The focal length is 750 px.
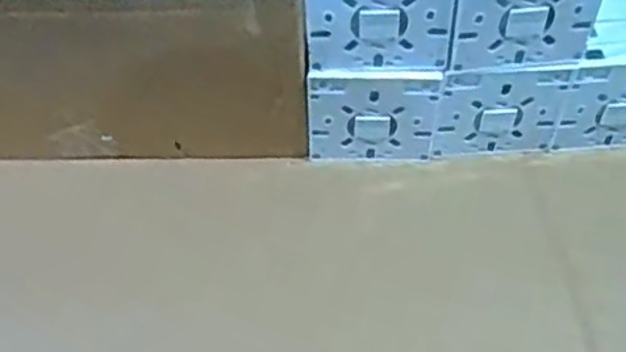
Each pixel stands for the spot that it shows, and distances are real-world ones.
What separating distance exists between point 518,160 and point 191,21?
254mm

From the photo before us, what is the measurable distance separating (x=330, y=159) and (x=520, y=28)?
0.16 meters

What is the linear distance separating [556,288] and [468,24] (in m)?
0.18

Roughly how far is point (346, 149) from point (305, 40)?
10.5 cm

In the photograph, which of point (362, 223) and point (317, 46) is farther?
point (362, 223)

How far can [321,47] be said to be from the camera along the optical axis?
1.490 feet

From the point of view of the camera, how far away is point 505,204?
50.9cm

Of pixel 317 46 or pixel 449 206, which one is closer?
pixel 317 46

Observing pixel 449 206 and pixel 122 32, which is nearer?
pixel 122 32

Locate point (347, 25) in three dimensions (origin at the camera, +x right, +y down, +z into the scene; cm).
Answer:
(2.1, -8.9, 44.1)

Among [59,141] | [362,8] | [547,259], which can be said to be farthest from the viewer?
[59,141]

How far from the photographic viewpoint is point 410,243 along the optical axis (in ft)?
1.64

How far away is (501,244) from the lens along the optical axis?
1.613ft

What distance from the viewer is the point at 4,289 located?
0.49m

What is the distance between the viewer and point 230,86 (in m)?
0.48

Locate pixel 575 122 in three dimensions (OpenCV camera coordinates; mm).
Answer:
(185, -37, 516)

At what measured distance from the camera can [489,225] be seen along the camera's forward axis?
19.71 inches

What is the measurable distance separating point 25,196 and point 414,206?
0.874 ft

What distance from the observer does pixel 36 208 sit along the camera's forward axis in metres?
0.52

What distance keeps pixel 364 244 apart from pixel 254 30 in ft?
0.53

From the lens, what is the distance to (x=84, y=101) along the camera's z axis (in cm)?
50.7

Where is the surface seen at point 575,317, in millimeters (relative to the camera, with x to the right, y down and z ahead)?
(163, 88, 456)

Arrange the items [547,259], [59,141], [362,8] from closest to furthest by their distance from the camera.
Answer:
1. [362,8]
2. [547,259]
3. [59,141]
